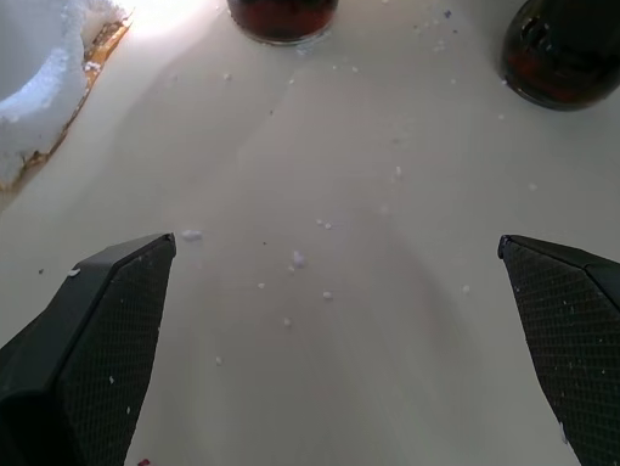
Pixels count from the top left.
> What distance separates point (608, 439) from the camera? [mm] Digits only.
71
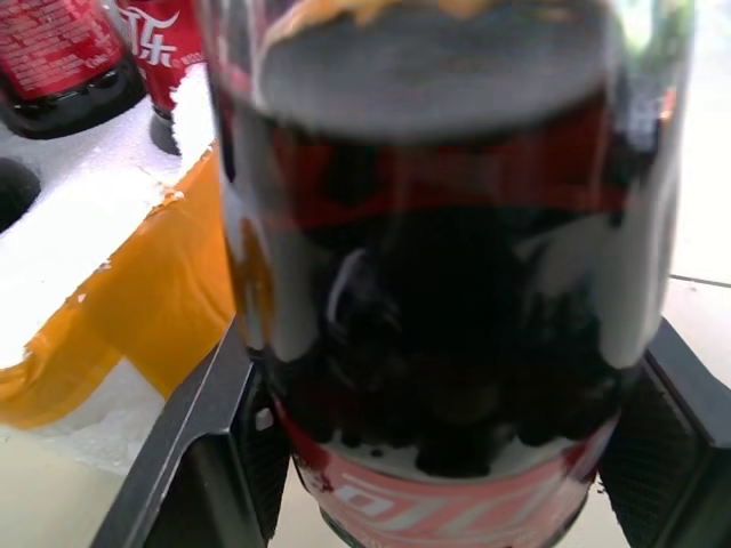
> What distance separates point (636, 530) from the camera? [mm] Digits only.
61
